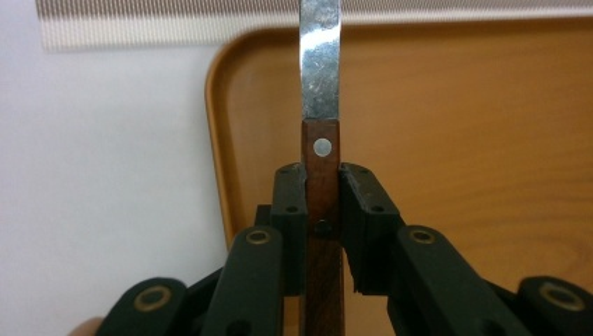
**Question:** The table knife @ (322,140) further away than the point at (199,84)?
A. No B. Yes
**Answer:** A

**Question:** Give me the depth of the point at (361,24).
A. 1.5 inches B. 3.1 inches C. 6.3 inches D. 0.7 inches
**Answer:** C

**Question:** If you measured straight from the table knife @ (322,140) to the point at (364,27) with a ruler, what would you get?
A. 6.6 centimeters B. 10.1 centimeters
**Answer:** B

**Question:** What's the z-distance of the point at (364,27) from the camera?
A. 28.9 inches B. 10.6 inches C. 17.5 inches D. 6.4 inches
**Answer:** D

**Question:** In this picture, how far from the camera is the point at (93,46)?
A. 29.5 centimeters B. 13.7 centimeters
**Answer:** B

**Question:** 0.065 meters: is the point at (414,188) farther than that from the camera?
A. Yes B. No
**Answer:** A

